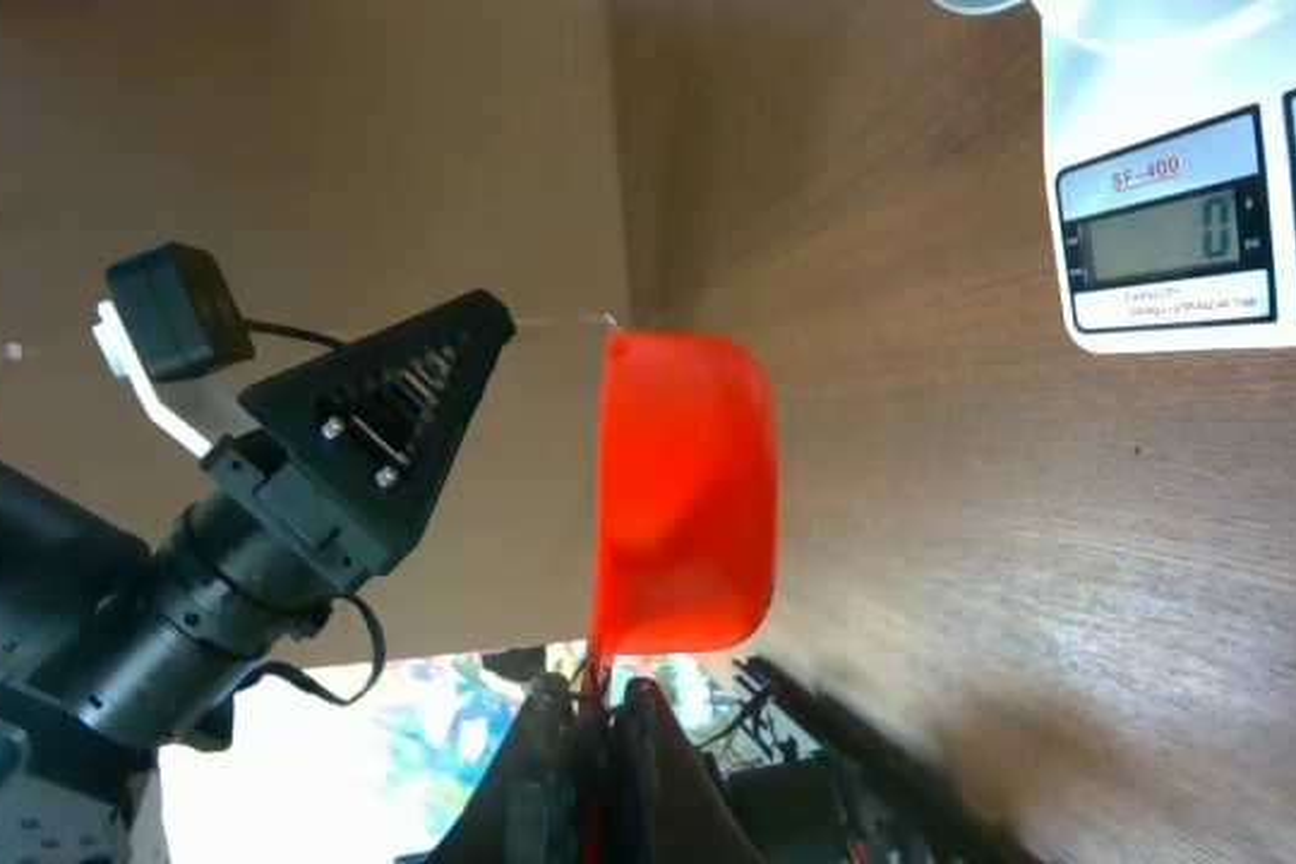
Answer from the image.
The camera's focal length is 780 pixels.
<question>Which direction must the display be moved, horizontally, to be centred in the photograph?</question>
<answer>Left.</answer>
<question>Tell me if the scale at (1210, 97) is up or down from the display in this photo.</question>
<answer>Up.</answer>
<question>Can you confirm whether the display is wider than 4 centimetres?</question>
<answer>No.</answer>
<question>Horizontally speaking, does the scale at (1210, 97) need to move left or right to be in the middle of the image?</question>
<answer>Left.</answer>
